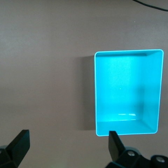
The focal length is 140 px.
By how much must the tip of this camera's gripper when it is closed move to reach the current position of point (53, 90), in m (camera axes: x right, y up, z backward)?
(-0.119, 0.034, -0.425)

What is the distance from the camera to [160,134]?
0.654 meters

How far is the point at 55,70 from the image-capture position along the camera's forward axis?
0.572 meters

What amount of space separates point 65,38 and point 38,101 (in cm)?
29.5

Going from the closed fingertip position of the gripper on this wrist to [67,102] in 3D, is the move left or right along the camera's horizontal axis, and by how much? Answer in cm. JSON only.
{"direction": "left", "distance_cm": 5.9}

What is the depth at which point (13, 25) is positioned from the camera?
1.738 ft

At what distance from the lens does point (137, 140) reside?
655 mm

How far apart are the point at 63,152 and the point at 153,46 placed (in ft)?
2.076

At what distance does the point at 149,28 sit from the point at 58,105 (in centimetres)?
50.2

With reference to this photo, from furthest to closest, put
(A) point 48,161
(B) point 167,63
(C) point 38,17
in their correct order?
(A) point 48,161 → (B) point 167,63 → (C) point 38,17

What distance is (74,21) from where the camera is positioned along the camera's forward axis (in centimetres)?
53.9

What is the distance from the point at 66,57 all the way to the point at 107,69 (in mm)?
179

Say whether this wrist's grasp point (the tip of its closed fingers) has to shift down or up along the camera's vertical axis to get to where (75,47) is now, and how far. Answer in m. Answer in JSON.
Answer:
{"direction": "up", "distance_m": 0.211}

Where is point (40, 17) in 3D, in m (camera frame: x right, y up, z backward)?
(-0.173, 0.264, -0.530)

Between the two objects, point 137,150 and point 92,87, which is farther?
point 137,150

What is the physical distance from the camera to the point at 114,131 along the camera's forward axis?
5.64 inches

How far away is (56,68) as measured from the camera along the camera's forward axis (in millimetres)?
571

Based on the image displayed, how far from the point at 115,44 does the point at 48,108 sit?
1.326 feet

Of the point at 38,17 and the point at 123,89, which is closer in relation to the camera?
the point at 38,17

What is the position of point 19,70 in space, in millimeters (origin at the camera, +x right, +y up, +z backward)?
(-276, 56, -565)

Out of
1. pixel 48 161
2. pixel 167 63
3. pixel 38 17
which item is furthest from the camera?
pixel 48 161

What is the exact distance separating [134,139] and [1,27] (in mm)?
765

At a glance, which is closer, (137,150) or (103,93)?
(103,93)

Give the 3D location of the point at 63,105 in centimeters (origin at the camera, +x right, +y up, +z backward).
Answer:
(-9.0, -9.6, -60.4)

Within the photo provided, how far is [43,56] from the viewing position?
0.559 m

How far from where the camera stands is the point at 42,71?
57.1 cm

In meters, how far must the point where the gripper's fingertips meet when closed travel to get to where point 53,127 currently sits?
0.496
